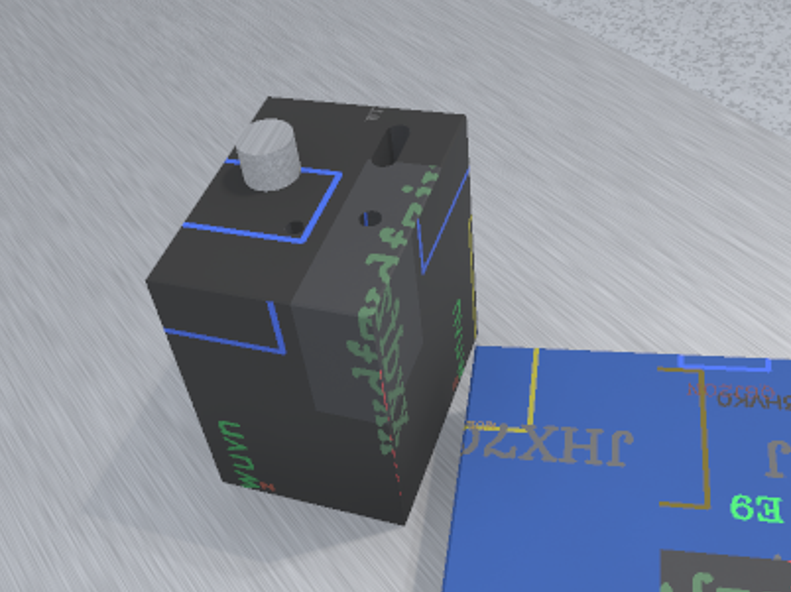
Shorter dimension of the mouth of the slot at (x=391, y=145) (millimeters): 6
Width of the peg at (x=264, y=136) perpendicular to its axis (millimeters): 14
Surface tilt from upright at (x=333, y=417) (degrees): 0
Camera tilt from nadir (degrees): 46
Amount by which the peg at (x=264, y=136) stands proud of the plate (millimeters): 11
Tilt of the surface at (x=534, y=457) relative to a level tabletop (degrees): 0
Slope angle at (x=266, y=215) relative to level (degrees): 0
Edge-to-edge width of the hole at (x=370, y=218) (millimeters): 5
